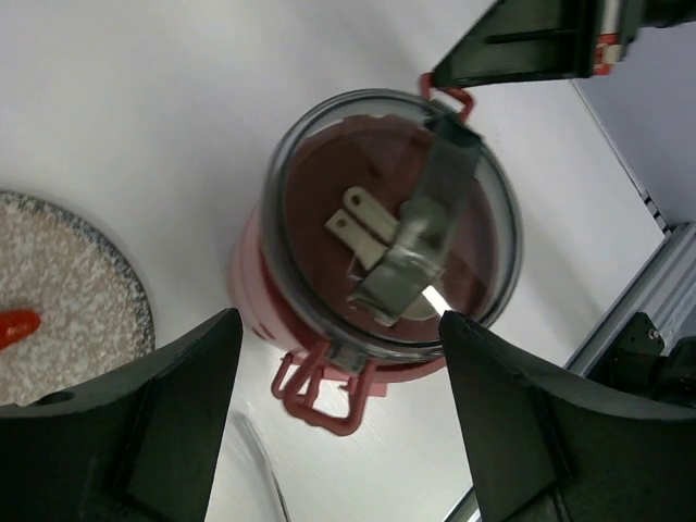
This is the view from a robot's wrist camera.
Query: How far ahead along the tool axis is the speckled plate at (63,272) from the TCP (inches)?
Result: 5.9 in.
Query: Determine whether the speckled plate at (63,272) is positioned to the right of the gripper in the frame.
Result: No.
